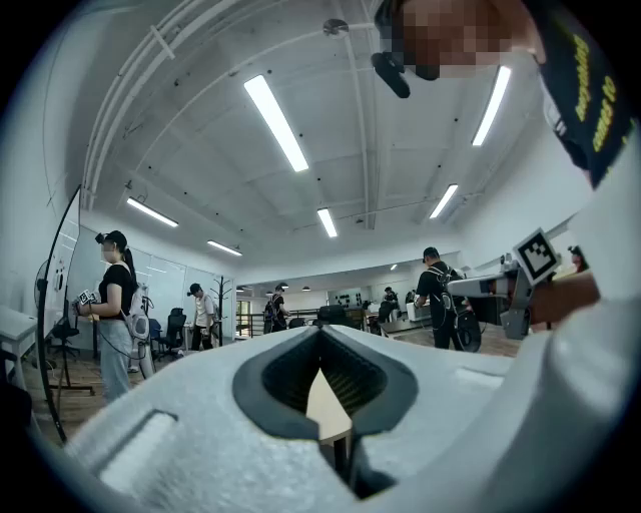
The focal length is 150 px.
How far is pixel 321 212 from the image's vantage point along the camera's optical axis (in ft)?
9.159

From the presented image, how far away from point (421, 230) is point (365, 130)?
3.691m

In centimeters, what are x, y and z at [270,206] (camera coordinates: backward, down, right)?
(-379.7, -119.4, -130.1)

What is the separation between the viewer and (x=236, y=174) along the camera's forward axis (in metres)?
2.711

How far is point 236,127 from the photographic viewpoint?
1.812 m

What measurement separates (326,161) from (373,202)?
1.638m

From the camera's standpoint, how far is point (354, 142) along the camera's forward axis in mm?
2206

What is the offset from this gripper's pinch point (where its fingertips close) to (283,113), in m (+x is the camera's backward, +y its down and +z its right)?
(-1.026, -1.397, -0.359)

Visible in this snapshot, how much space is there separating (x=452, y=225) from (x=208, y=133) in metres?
6.657

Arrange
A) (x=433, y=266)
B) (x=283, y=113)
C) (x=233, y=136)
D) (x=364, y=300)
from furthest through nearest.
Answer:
(x=364, y=300) → (x=233, y=136) → (x=433, y=266) → (x=283, y=113)

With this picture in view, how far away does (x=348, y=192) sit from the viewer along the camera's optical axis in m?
3.408

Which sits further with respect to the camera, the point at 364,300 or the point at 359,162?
the point at 364,300

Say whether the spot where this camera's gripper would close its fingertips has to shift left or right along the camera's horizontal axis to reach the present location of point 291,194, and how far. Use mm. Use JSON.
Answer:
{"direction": "left", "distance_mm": 680}

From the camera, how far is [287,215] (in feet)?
13.727

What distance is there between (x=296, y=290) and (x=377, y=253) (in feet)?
9.726

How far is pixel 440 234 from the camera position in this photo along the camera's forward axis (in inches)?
160.18

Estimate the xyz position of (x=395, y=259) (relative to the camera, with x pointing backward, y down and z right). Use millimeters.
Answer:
(-4317, 216, 2287)

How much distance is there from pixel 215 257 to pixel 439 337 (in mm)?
6255

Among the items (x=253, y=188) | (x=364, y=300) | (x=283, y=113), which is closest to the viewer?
(x=283, y=113)

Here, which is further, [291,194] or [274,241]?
[274,241]

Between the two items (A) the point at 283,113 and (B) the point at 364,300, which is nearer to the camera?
(A) the point at 283,113

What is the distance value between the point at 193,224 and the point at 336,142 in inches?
178.46

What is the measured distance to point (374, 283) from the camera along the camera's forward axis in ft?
15.585

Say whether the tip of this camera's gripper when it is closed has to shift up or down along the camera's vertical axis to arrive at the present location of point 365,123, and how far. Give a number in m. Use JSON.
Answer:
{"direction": "up", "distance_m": 1.999}

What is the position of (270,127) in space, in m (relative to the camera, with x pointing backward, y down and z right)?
(-1.247, -1.276, -0.504)

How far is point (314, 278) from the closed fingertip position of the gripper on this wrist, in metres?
5.072

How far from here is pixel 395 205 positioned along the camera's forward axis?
3.700 m
